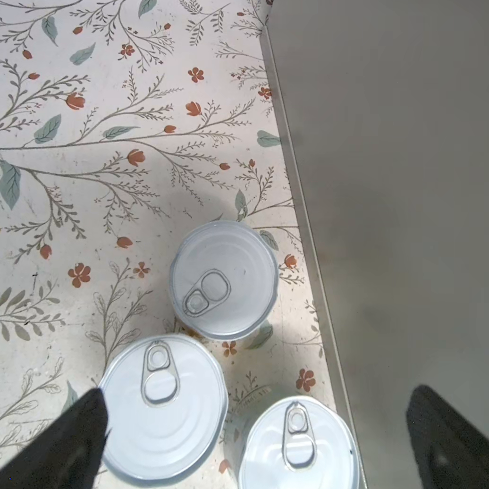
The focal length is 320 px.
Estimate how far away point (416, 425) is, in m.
0.090
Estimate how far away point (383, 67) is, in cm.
18.1
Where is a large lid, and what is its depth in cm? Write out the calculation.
Pixel: (299, 462)
Edges: (244, 451), (357, 451)
Span in pixels = 357 - 244 = 113 px
Real span ~ 7.1 cm
Distance = focal length * real span / span in pixels = 320 * 7.1 / 113 = 20.1 cm
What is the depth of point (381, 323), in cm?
20.6
